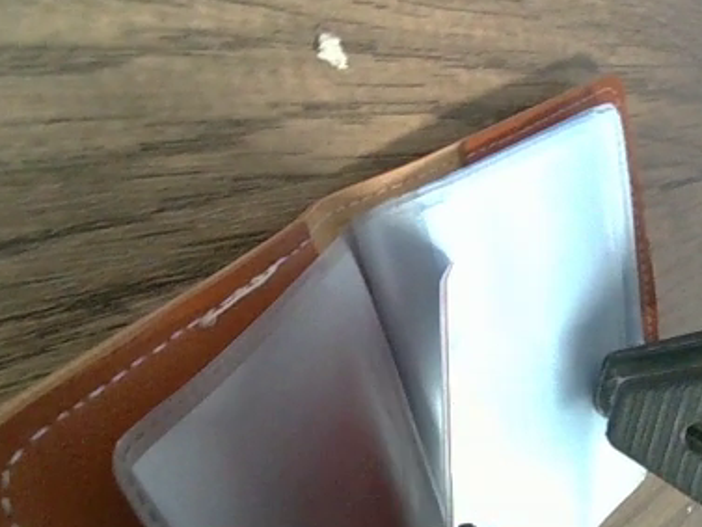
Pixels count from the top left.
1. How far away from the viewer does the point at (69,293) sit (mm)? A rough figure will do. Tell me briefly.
From where the picture was taken, the point at (69,293) is about 97 mm away.
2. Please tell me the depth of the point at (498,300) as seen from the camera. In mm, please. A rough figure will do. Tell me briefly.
From the viewpoint of this photo, the point at (498,300) is 130 mm away.
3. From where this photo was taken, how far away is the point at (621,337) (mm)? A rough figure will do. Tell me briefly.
The distance from the camera to the point at (621,337) is 158 mm.
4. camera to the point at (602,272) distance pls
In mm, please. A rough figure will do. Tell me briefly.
From where the picture was taken, the point at (602,272) is about 148 mm away.
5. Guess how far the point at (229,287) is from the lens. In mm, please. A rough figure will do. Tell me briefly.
The z-distance from the camera to the point at (229,287) is 109 mm.
